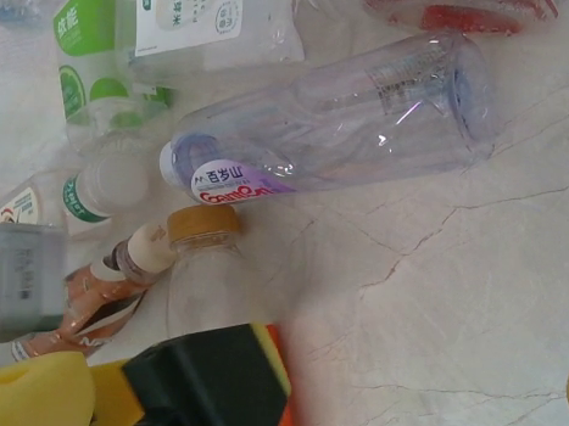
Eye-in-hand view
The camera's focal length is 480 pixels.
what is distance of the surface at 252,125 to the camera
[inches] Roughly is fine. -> around 9 inches
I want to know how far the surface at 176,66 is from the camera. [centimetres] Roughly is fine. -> around 26 centimetres
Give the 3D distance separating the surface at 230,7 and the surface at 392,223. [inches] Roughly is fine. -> around 5 inches
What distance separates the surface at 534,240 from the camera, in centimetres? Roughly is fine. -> around 19 centimetres
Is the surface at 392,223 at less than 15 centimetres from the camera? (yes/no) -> no
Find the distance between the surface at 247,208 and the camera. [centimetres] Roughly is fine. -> around 30 centimetres
